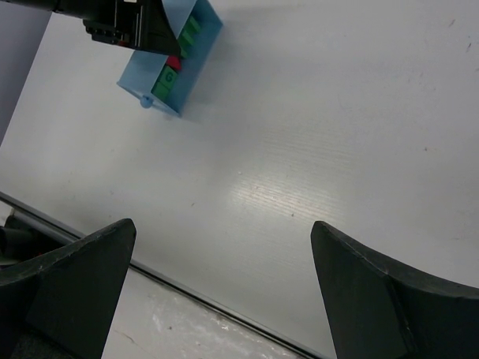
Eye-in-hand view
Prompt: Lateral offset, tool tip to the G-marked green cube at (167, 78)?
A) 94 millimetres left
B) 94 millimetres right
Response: A

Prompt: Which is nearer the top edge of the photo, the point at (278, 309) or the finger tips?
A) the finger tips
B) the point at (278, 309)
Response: A

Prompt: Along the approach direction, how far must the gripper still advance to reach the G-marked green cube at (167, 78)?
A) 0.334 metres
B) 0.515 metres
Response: A

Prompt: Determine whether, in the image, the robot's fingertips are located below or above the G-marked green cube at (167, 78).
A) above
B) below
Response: B

